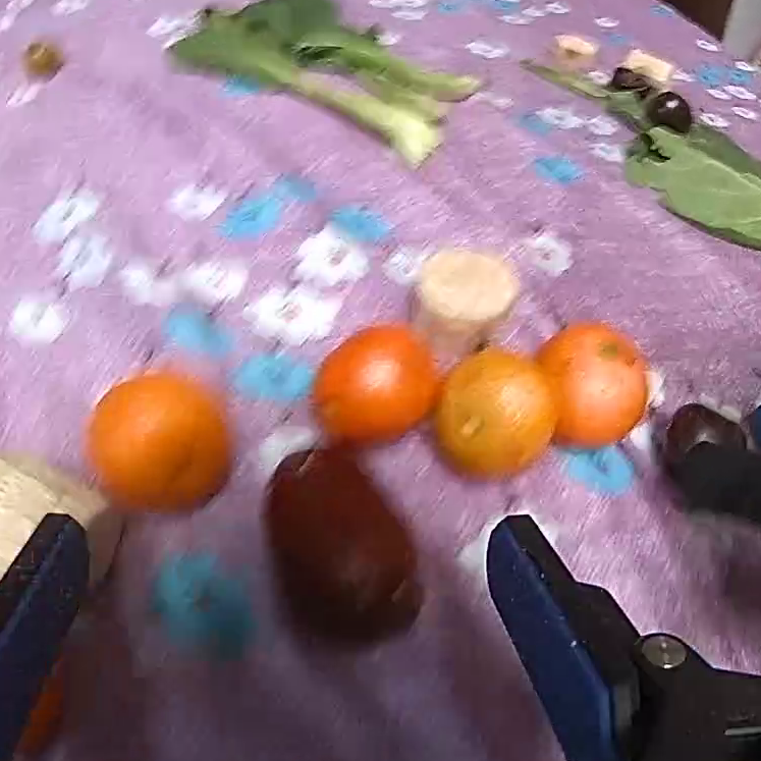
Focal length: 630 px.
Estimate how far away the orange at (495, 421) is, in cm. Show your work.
Physical span ~ 3.3 cm
Endpoints: (495, 348), (495, 477)
Apparent span = 477 - 348 = 129 px
Distance from the camera = focal length * physical span / apparent span = 630 * 3.3 / 129 = 16.1 cm
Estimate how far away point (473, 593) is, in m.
0.143
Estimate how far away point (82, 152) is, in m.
0.267
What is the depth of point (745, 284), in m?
0.218
